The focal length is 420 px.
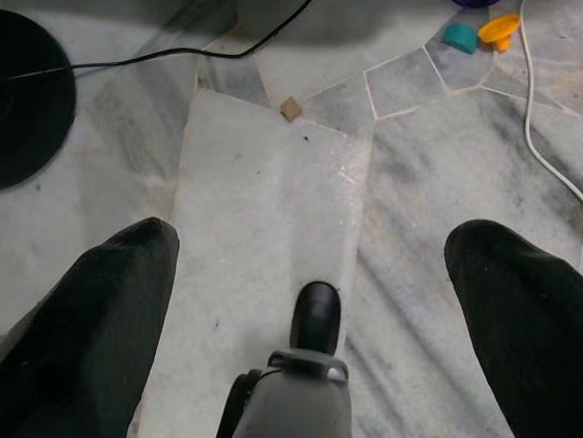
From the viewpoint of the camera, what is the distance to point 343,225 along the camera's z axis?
635 mm

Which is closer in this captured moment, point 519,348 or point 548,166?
point 519,348

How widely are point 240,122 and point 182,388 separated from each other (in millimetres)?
419

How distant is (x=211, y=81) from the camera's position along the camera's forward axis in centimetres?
65.4

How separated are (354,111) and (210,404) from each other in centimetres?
49.9

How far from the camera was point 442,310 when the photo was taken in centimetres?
61.8

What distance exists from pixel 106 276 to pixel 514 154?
0.677 metres

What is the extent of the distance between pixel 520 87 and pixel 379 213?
28.9cm

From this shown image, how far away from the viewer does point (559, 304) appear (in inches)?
2.57

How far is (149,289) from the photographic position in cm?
8.1

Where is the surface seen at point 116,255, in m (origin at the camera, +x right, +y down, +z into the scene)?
(-0.032, 0.007, 0.076)

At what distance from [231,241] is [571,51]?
1.945 feet

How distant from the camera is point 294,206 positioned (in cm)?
63.9

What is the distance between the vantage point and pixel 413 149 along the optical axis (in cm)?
63.7

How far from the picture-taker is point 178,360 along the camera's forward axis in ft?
2.081

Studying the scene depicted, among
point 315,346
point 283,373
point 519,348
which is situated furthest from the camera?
point 315,346

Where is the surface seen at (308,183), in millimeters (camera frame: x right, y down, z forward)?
(26, -54, 640)

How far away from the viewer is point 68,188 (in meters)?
0.658

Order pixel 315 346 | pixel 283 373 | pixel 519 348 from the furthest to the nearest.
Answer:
1. pixel 315 346
2. pixel 283 373
3. pixel 519 348

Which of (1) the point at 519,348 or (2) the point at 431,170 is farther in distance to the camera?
(2) the point at 431,170

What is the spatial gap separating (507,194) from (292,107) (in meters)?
0.352

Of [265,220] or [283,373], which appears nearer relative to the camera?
[283,373]

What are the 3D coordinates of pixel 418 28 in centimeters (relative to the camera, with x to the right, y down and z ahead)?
(19.8, -29.7, 64.3)
